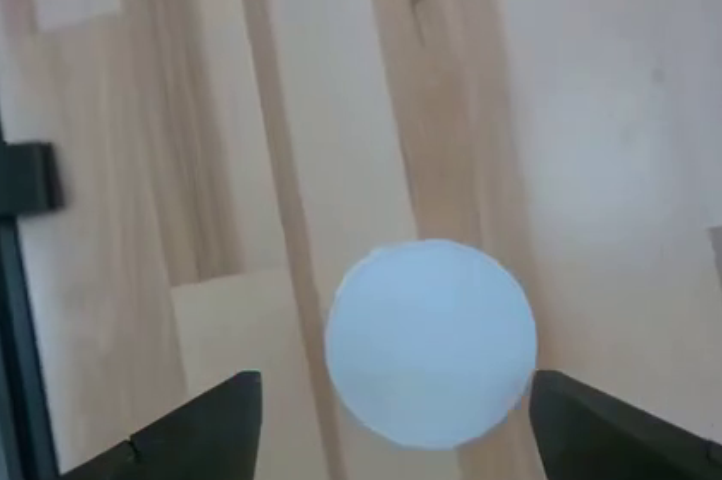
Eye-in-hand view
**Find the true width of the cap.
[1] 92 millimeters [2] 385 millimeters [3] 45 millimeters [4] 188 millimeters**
3

